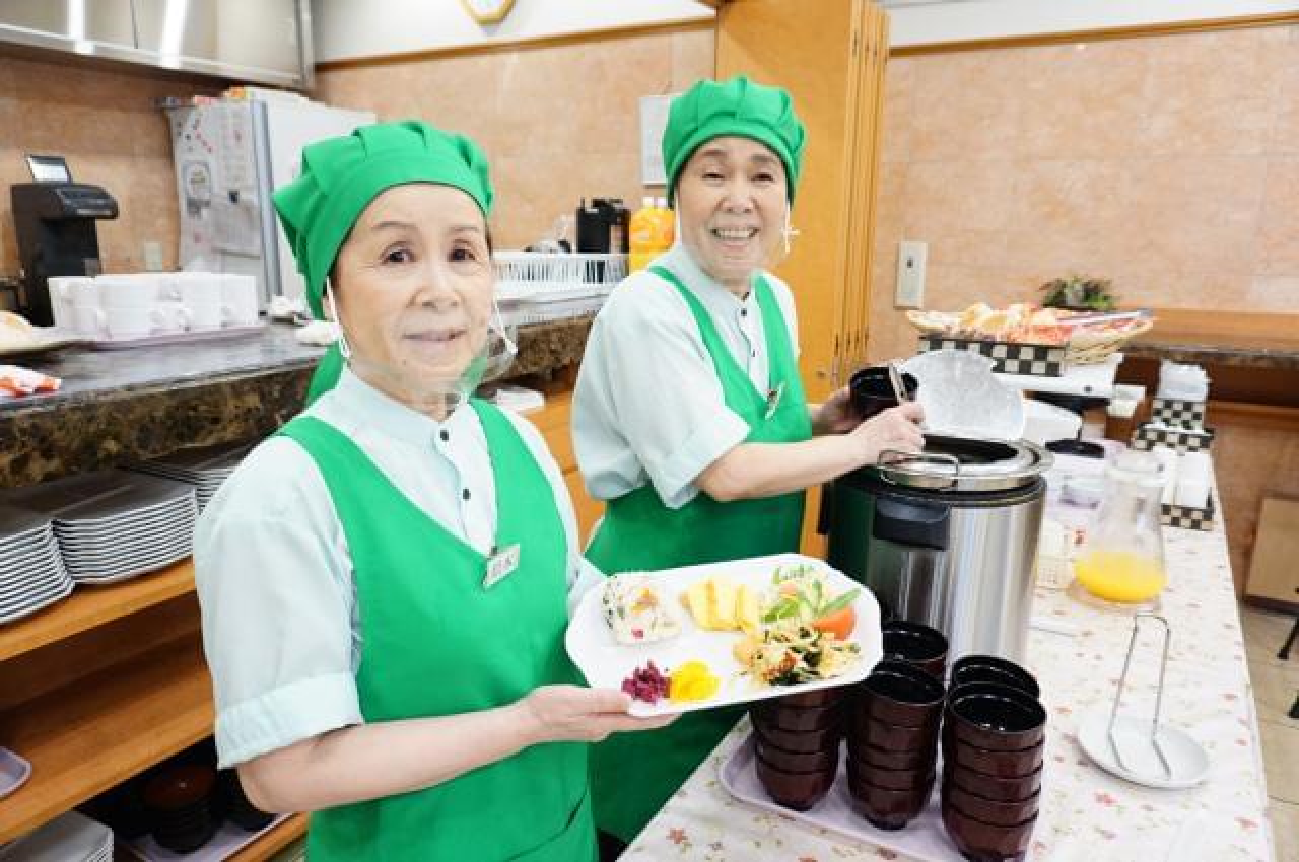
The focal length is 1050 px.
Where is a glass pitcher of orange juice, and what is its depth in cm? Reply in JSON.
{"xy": [1125, 534], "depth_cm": 175.2}
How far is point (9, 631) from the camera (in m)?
1.830
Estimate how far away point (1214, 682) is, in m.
1.534
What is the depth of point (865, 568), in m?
1.460
